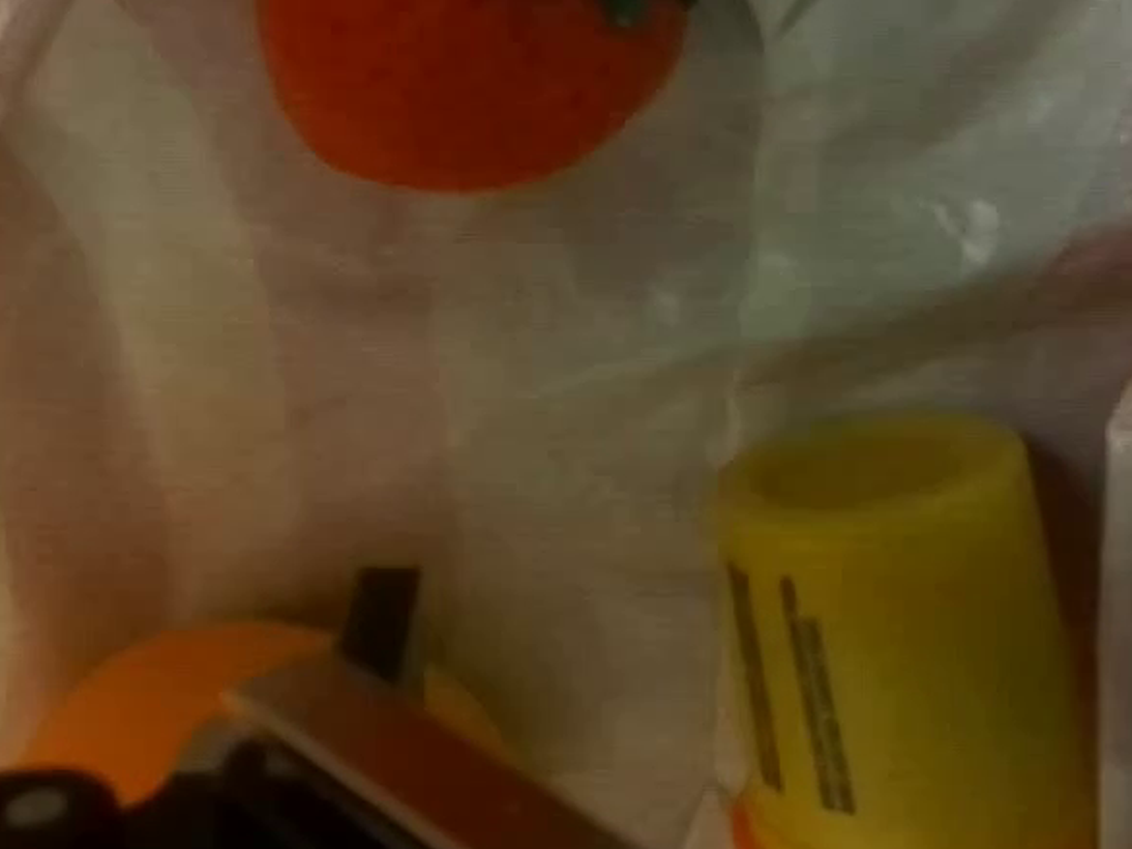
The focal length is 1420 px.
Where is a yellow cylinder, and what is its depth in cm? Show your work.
Position in the image: (914, 807)
Opposite edges: (740, 688), (1074, 665)
Size in pixels = √((1074 − 740)² + (688 − 665)²) = 335 px
Physical size ≈ 4.0 cm
Distance = focal length × physical size ÷ size in pixels = 1420 × 4.0 ÷ 335 = 17.0 cm
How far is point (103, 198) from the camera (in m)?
0.185
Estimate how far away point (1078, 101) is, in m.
0.168
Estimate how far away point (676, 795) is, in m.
0.213
